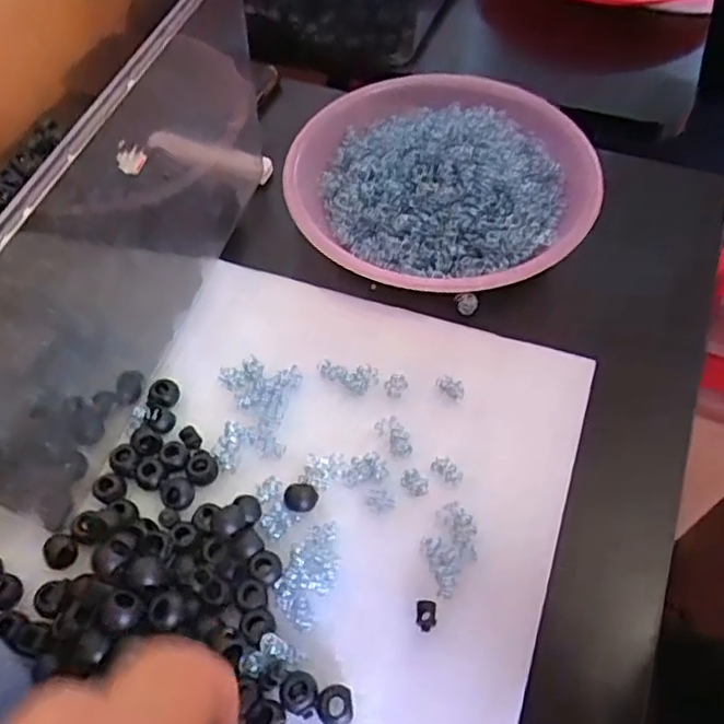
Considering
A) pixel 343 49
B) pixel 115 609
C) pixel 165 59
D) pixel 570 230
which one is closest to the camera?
pixel 115 609

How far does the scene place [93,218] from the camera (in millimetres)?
411

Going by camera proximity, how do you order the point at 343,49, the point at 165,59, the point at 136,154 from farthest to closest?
the point at 343,49
the point at 165,59
the point at 136,154

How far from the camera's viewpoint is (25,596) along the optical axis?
296 mm

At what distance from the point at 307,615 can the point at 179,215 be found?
256mm

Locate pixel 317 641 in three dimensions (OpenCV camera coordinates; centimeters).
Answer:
(-1.9, 12.0, 28.4)

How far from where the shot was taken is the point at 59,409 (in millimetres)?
341

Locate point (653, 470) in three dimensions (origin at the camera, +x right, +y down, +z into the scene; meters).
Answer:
(0.191, 0.071, 0.433)

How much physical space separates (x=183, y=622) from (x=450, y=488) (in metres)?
0.134

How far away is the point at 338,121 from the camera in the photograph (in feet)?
1.477

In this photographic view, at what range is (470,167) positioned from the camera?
39.6cm

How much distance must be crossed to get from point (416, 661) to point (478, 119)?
0.315 m

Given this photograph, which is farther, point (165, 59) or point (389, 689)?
point (165, 59)

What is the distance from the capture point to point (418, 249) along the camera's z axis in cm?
39.6

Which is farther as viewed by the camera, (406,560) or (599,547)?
(599,547)

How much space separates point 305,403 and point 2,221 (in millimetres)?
172

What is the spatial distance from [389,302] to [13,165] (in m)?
0.274

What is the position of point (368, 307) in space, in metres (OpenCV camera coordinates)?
(0.004, -0.032, 0.388)

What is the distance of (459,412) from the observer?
34.7 centimetres

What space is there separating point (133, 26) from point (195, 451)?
0.463 meters

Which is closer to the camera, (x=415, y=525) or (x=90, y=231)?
(x=415, y=525)

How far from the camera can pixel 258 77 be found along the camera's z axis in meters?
0.537

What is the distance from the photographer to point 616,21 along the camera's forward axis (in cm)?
59.3
